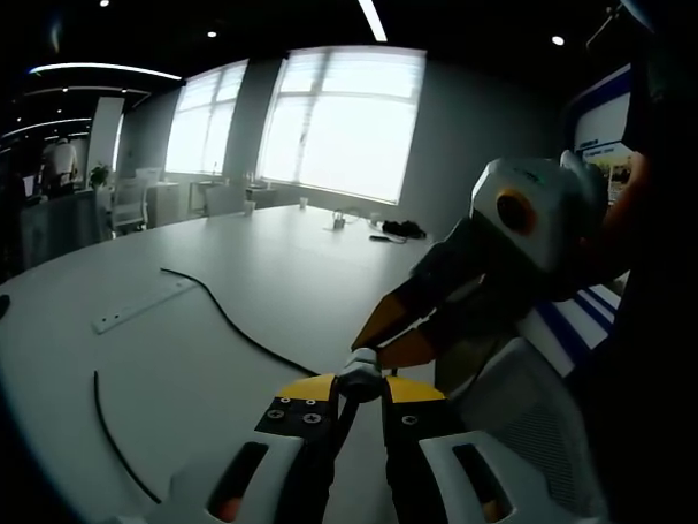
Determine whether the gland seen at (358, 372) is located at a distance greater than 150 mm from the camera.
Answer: No.
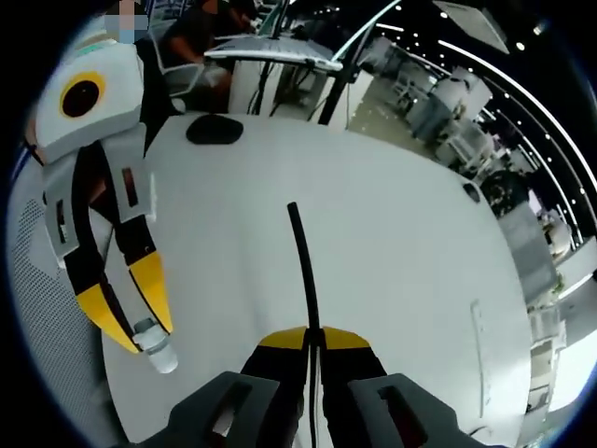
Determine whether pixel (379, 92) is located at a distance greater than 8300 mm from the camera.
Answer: No.
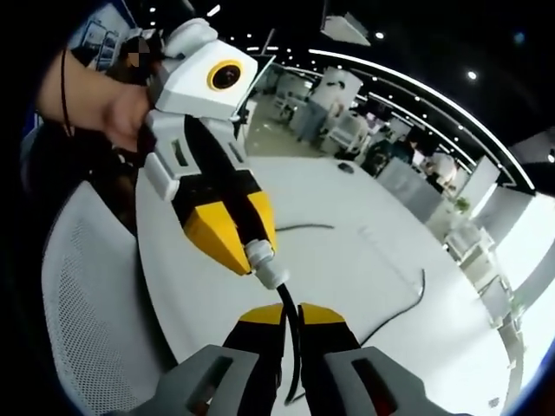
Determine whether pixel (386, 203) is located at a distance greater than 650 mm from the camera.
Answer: Yes.
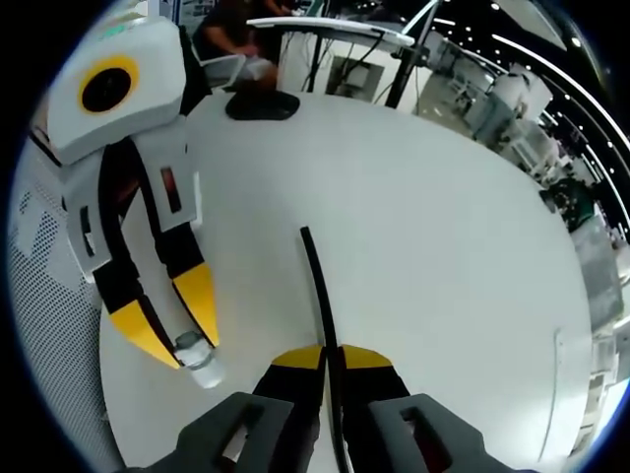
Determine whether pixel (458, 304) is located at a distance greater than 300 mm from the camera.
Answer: No.
